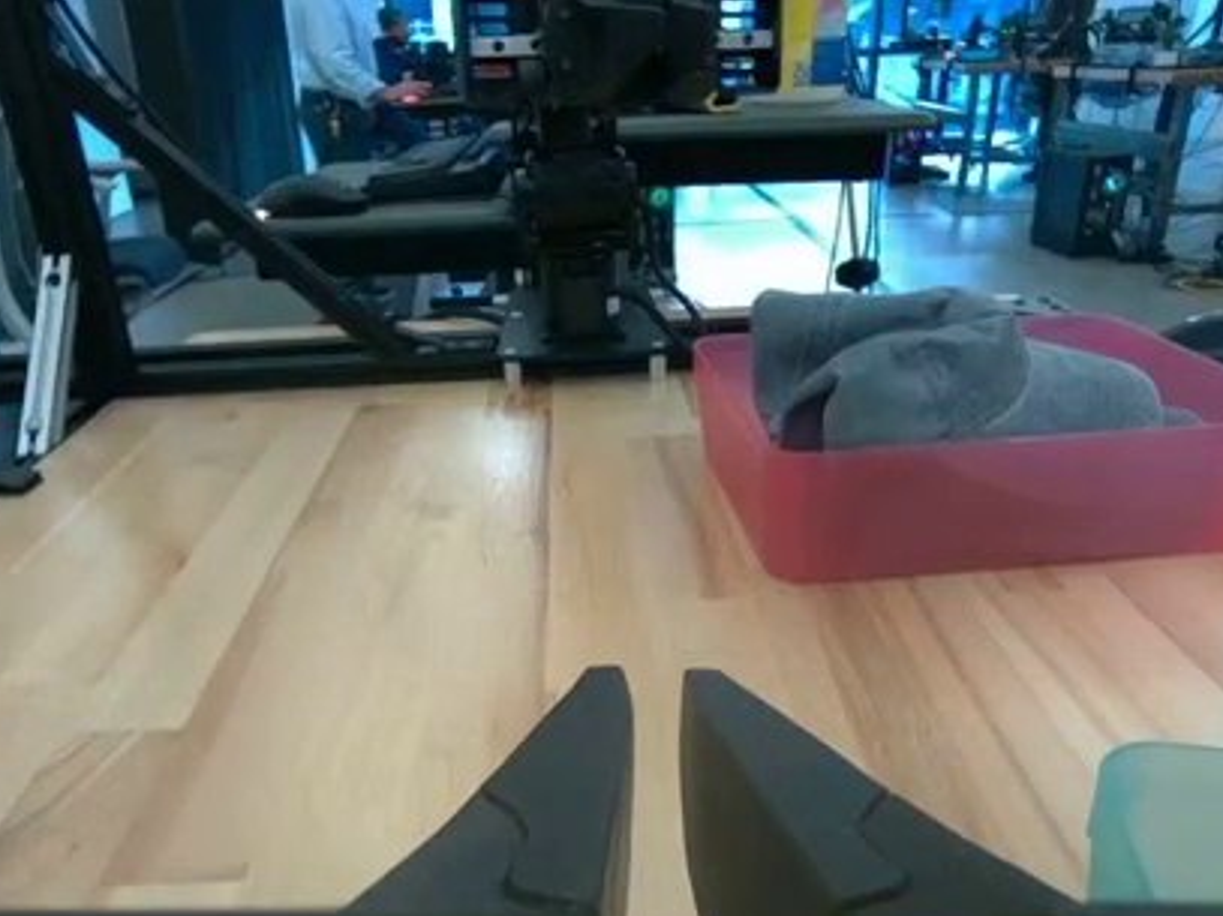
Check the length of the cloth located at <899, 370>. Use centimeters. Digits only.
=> 17.7
